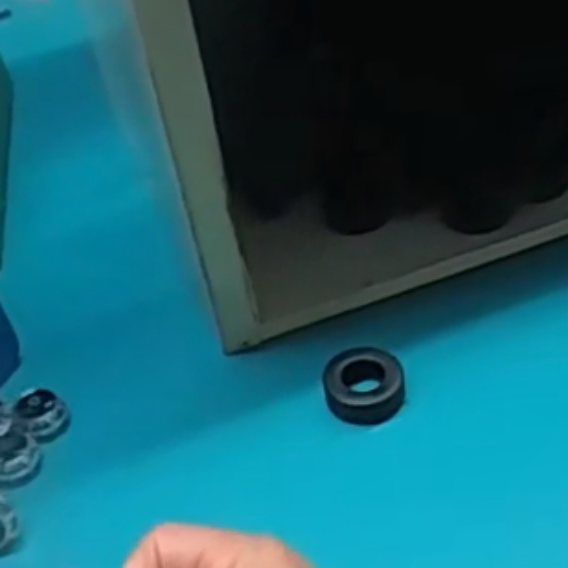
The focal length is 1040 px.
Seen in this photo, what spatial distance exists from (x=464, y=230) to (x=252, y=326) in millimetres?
140

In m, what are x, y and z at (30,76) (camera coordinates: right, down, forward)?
(-0.182, -0.149, 0.792)

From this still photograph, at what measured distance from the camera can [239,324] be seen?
524mm

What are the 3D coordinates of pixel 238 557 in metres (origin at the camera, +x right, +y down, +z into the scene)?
(-0.016, 0.093, 0.350)

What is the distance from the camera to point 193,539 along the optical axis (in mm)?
364

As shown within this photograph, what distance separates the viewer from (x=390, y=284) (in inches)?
23.22

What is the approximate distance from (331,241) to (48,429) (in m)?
0.196

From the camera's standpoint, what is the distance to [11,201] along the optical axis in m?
0.658

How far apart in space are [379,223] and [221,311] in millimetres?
131

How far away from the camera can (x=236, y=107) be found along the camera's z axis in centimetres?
65.8

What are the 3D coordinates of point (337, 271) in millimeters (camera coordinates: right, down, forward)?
(31, -7, 599)

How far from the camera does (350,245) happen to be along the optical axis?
0.604 meters

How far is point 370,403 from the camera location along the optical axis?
490mm

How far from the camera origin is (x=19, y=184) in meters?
0.671

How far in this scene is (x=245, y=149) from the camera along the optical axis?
0.640 meters
